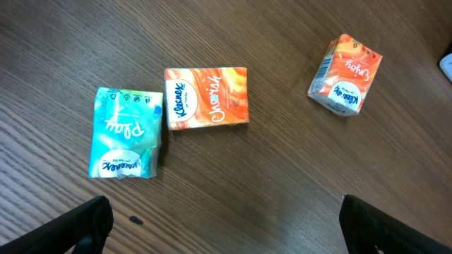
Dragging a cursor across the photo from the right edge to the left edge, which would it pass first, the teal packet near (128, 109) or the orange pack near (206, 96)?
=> the orange pack
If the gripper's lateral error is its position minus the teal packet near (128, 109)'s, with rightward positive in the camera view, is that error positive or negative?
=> positive
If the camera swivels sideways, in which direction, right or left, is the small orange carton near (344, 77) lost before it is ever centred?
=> left
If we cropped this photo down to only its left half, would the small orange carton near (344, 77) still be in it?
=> no
